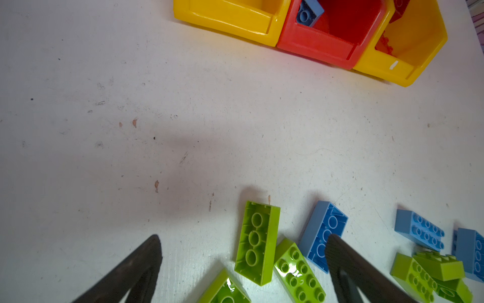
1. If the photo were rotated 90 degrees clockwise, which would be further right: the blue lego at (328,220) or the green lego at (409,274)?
the blue lego
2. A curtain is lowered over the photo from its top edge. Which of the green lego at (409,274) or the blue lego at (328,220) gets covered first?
the blue lego
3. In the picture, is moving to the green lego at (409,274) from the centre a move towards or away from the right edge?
towards
